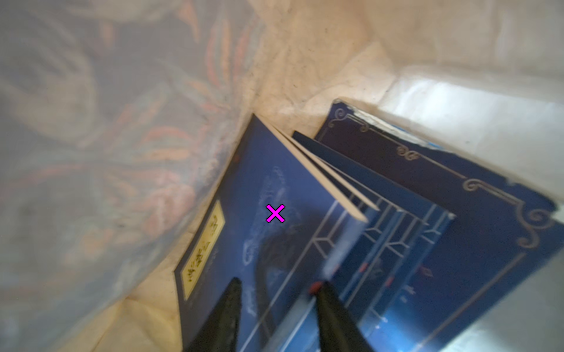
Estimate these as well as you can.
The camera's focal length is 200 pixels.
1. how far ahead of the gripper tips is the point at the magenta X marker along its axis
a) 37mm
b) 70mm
a) 37mm
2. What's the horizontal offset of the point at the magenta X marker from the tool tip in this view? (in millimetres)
Left by 3mm
